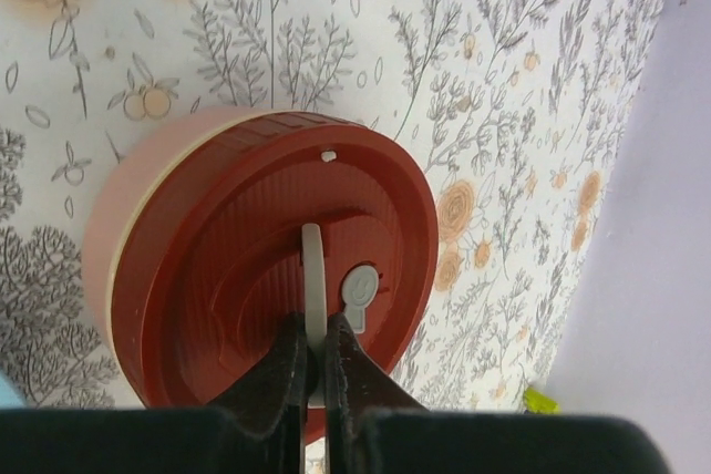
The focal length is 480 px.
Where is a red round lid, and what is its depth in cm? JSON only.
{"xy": [296, 168], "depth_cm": 13.1}
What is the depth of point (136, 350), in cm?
12.0
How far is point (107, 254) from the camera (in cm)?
13.4
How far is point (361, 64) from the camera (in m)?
0.216
